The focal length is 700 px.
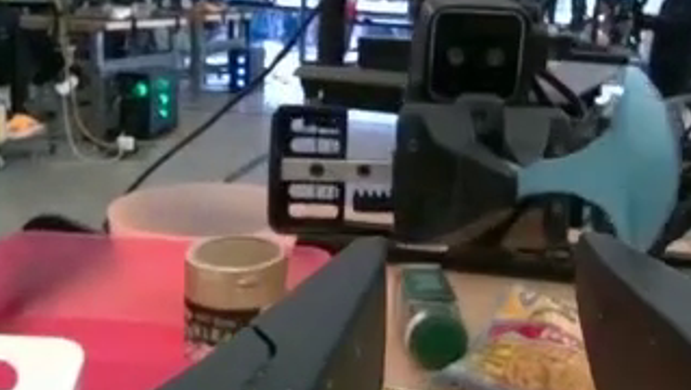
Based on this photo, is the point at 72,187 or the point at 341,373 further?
the point at 72,187

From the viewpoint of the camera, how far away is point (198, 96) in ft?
18.322

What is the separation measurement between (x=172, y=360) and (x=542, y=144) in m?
0.340

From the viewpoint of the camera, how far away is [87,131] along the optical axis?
4.511 meters

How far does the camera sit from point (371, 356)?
9.0cm

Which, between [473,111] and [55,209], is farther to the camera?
[55,209]

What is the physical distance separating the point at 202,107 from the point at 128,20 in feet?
3.367

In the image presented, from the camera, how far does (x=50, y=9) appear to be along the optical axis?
4.126m

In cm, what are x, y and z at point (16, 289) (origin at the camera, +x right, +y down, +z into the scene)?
(-25.1, 7.1, 56.9)

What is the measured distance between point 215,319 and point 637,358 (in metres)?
0.341

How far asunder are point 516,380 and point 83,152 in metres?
4.417

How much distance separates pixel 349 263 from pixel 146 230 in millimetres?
575

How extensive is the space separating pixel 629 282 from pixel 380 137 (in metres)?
0.231

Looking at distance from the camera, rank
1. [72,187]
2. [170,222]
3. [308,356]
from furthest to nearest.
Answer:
1. [72,187]
2. [170,222]
3. [308,356]

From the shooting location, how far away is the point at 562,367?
1.462ft

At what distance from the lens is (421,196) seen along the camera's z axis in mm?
286

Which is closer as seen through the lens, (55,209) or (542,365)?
(542,365)

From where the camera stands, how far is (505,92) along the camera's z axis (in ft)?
1.072

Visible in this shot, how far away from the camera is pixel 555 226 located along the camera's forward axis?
0.985ft

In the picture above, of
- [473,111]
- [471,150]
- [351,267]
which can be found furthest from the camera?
[473,111]

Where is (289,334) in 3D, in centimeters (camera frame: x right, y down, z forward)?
(-0.6, 1.4, 7.5)

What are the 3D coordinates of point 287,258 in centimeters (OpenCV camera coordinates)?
(-3.3, 3.7, 42.0)

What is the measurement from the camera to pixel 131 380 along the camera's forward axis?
1.629ft
